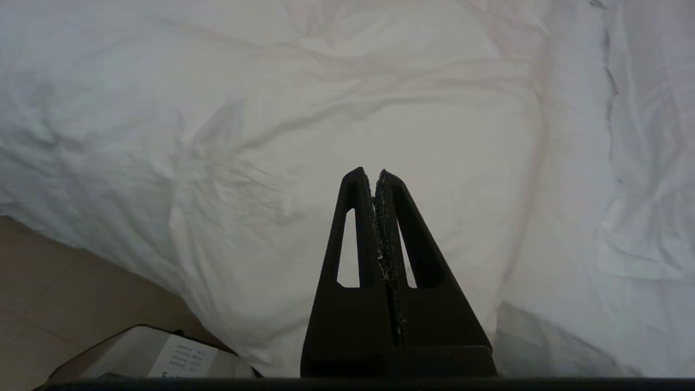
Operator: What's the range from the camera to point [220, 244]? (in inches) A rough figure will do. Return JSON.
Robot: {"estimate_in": 19}
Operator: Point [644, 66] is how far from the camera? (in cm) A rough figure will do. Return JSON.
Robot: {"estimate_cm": 64}
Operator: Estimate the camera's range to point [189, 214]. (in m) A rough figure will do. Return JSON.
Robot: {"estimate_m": 0.49}
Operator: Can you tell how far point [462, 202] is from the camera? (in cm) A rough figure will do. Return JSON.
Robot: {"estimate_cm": 42}
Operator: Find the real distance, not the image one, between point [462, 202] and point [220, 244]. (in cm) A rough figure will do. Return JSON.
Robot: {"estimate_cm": 32}
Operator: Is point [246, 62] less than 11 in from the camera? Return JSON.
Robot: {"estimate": false}
